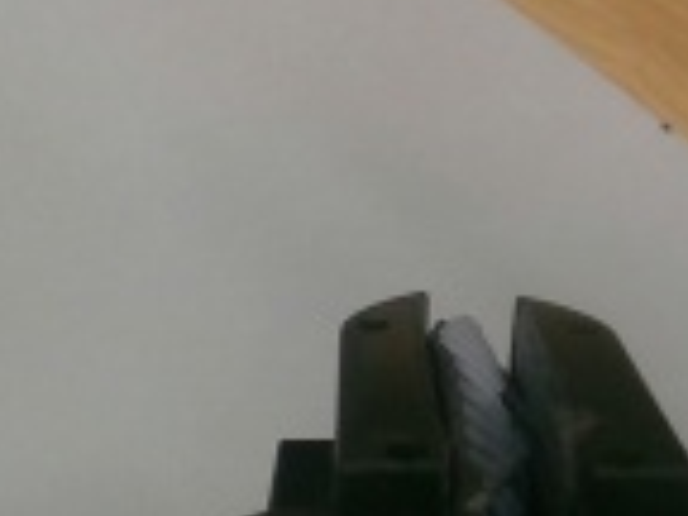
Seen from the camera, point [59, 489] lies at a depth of 7.4 inches.
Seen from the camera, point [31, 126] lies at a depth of 9.3 inches.
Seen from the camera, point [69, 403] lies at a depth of 7.8 inches.
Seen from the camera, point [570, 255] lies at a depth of 8.5 inches.
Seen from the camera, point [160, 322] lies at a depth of 8.1 inches.
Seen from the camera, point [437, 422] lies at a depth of 3.3 inches.
